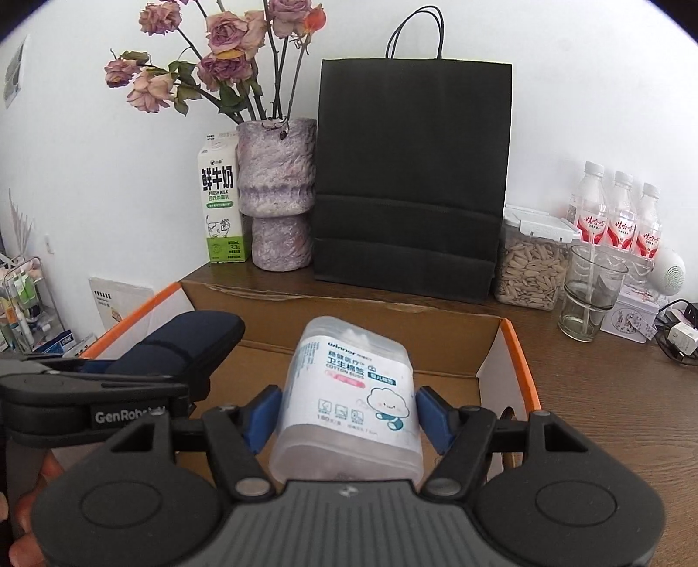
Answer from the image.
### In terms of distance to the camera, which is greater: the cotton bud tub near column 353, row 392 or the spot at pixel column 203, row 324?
the spot at pixel column 203, row 324

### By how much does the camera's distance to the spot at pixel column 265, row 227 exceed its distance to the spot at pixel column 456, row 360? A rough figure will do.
195 mm

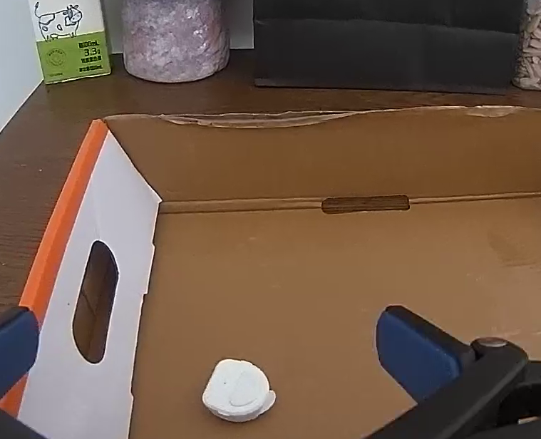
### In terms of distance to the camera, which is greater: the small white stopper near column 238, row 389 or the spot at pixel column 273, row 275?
the spot at pixel column 273, row 275

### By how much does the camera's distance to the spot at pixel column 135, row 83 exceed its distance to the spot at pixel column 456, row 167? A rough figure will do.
168 mm

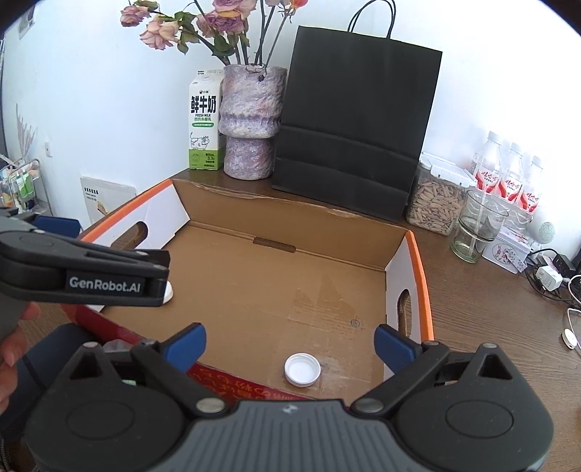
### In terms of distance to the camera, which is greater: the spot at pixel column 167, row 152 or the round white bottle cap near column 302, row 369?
the spot at pixel column 167, row 152

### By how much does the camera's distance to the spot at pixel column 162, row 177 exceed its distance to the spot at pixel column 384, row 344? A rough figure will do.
636 mm

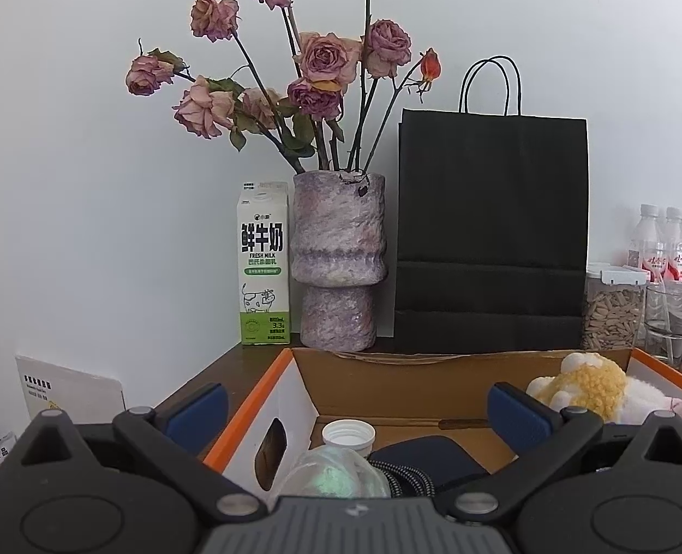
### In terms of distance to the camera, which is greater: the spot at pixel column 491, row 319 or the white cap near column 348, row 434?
the spot at pixel column 491, row 319

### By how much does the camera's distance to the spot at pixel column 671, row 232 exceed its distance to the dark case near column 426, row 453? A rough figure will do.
251 mm

